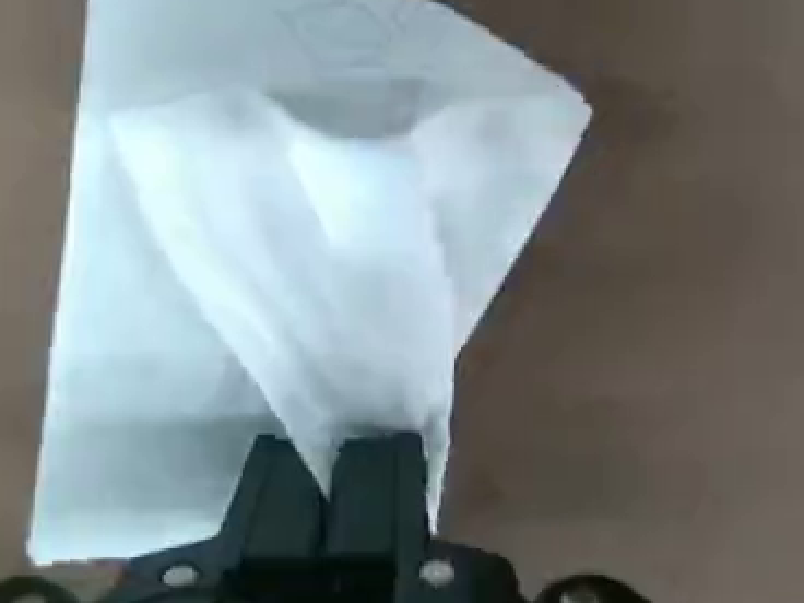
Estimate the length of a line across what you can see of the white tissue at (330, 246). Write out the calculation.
Actual size ≈ 8.2 cm
Edge pixels: (69, 217), (510, 266)
Apparent size = √((510 - 69)² + (266 - 217)²) = 444 px
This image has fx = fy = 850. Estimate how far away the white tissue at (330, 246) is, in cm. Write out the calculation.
Distance from the camera = focal length · actual size / apparent size = 850 · 8.2 / 444 = 15.7 cm
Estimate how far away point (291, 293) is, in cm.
15.1
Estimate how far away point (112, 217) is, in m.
0.156
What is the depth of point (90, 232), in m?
0.158
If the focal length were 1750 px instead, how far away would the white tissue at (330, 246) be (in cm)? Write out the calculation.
Distance from the camera = focal length · actual size / apparent size = 1750 · 8.2 / 444 = 32.3 cm
